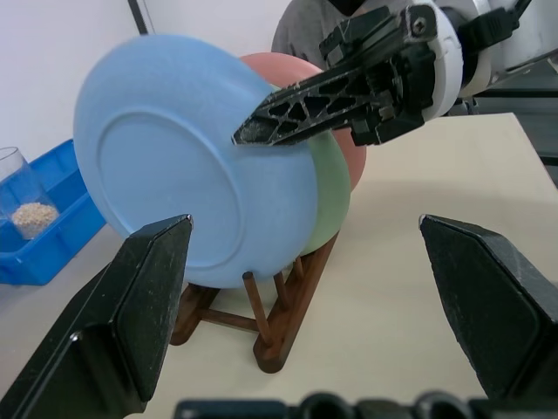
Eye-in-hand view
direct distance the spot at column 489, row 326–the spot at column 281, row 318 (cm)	22.8
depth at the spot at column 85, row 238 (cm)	46.0
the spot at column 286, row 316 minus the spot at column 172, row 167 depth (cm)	7.5
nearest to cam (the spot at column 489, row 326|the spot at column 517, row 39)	spot at column 489, row 326
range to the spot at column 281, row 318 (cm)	28.5
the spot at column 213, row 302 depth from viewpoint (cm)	33.2
